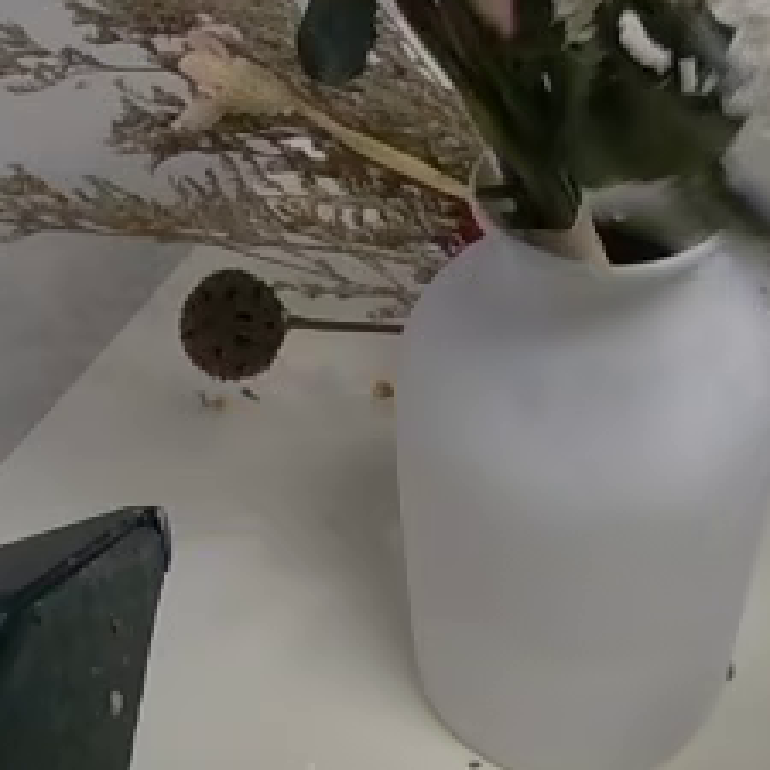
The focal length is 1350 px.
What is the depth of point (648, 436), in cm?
22.4
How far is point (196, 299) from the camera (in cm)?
31.4
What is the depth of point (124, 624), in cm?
9.6
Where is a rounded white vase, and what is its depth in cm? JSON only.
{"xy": [590, 412], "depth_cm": 22.2}
